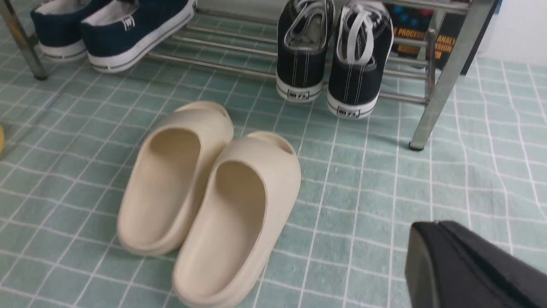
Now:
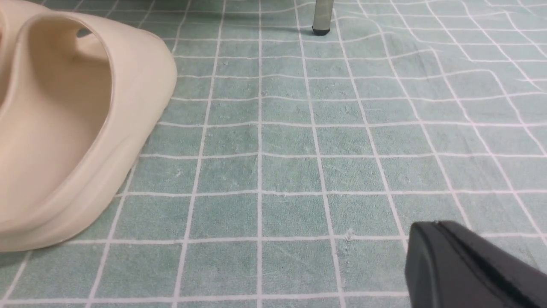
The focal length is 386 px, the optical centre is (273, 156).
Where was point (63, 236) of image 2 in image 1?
[228, 305]
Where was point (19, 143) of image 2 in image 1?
[205, 233]
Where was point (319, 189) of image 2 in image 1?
[385, 305]
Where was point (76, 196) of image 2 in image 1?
[239, 286]
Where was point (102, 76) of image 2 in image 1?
[254, 184]
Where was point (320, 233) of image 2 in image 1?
out of view
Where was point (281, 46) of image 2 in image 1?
[380, 159]
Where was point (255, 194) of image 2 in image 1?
[342, 301]
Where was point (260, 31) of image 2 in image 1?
[366, 140]
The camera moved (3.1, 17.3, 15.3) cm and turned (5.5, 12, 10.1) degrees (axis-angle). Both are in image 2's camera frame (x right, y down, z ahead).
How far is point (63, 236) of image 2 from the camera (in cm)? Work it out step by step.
Match in image 1: (228, 305)
Lens distortion: small
Corrected for the turn = (228, 305) rotated by (-5.5, -12, -10.1) degrees = (172, 370)
Parallax in y = 370 - 236 = 134 px
Pixels from centre = 370 - 156 = 214 px
Depth = (focal length · move down - pixels from centre · move ahead) / parallax = (386 · 17.3 - 214 · 15.3) / 134 = (6677.8 - 3274.2) / 134 = 3403.6 / 134 = 25.4 cm
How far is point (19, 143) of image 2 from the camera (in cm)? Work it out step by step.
Match in image 1: (205, 233)
Lens distortion: small
Corrected for the turn = (205, 233) rotated by (-5.5, -12, -10.1) degrees = (134, 297)
Parallax in y = 297 - 143 = 154 px
Pixels from centre = 297 - 156 = 141 px
Depth = (focal length · move down - pixels from centre · move ahead) / parallax = (386 · 17.3 - 141 · 15.3) / 154 = (6677.8 - 2157.3) / 154 = 4520.5 / 154 = 29.4 cm
